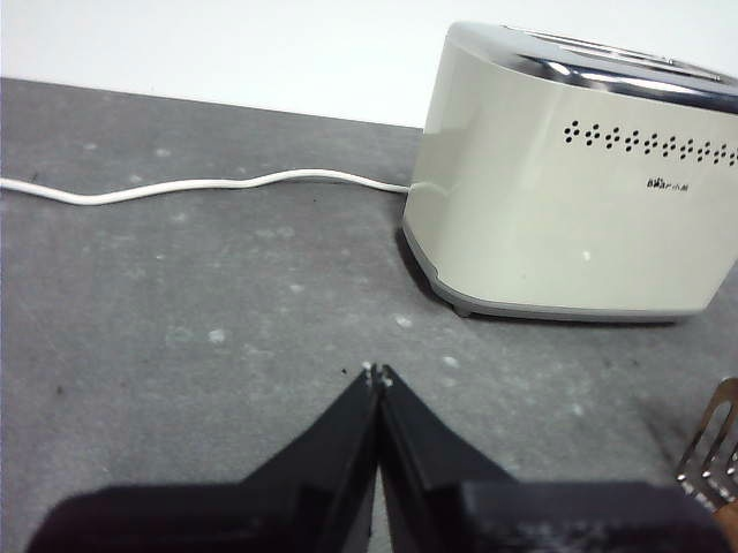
Input: pixel (30,485) further from lens than pixel (191,88)
Output: no
Input: distance camera pixel (445,383)
(Unit: inches)
Output: 12.5 in
Input: How far does pixel (279,182) lie from the point of view of this shot? (Unit: inches)
Output: 20.5 in
Input: is pixel (409,20) closer than 41 in to the camera
Output: yes
Input: How far back is pixel (398,173) relative to pixel (45,175), as seen by the camera? (Unit: inches)
Output: 6.8 in
Input: I'm wondering how far pixel (191,88) is from pixel (279,182). (Unit: inches)
Output: 10.5 in
